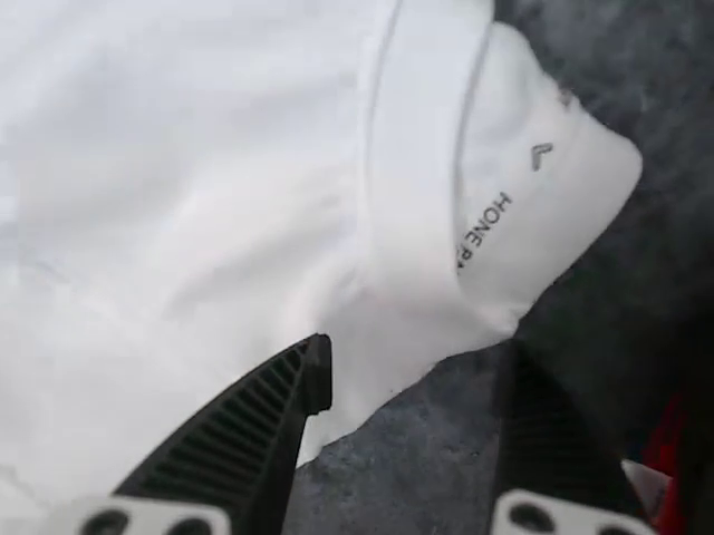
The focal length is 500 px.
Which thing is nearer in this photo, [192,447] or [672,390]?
[192,447]

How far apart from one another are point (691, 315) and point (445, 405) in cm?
7.8

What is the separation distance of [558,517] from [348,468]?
0.100m

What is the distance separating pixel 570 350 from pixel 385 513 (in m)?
0.081

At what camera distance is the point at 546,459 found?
87 mm

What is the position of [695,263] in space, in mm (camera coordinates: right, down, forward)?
(95, -1, 146)

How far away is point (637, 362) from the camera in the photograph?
15.6 centimetres

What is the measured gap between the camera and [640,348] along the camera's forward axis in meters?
0.154

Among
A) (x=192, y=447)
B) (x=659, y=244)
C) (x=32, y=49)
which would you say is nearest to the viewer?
(x=192, y=447)

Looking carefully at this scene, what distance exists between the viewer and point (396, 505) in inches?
6.62

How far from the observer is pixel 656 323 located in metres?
0.152

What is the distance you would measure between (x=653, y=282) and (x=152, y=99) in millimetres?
146

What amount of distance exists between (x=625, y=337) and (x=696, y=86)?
7.2 centimetres

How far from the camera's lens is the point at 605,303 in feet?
0.488

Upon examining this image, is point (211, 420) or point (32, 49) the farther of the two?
point (32, 49)

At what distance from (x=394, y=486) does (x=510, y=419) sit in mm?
83

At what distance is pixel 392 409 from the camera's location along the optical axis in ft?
0.514

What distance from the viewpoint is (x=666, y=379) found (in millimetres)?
158

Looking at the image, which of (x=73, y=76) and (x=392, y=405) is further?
(x=392, y=405)

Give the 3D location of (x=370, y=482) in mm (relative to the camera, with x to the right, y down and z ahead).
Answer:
(1, 70, 165)

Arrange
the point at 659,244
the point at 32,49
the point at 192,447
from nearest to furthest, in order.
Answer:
the point at 192,447 < the point at 32,49 < the point at 659,244

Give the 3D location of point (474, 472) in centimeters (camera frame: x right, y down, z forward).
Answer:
(3.5, 6.7, 16.6)

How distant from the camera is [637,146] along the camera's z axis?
135mm
